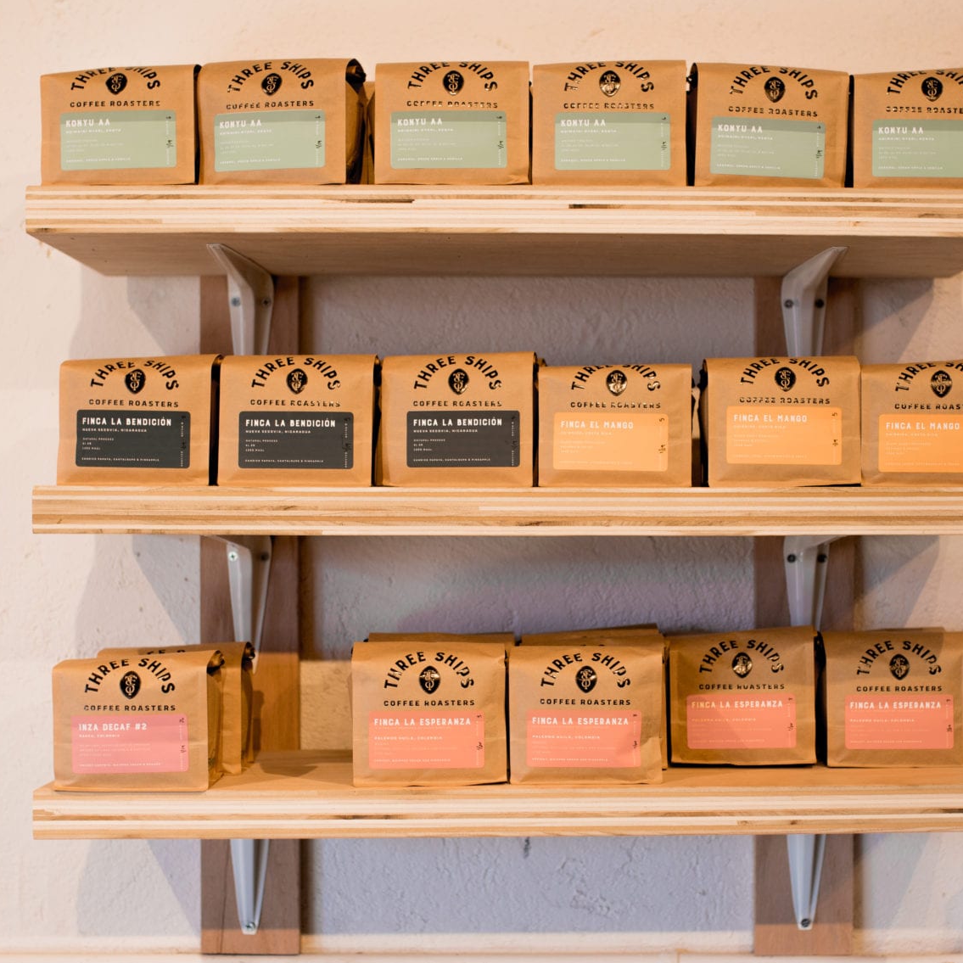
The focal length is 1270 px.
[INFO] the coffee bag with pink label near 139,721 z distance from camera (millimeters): 955
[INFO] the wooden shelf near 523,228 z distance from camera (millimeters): 933
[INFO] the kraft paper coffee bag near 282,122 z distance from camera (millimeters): 948
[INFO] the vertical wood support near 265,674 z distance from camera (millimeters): 1102
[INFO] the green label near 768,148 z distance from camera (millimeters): 951
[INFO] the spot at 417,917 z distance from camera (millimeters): 1130
